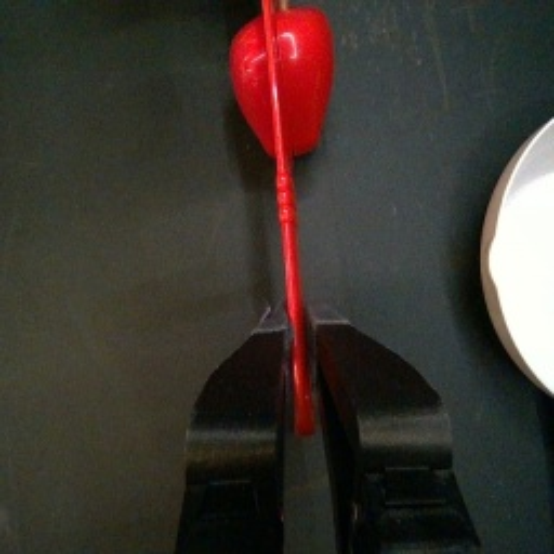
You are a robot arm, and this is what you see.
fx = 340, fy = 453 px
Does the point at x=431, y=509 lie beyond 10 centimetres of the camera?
no
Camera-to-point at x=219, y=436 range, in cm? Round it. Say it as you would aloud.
seven centimetres
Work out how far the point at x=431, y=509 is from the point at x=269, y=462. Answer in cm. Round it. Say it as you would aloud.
three centimetres
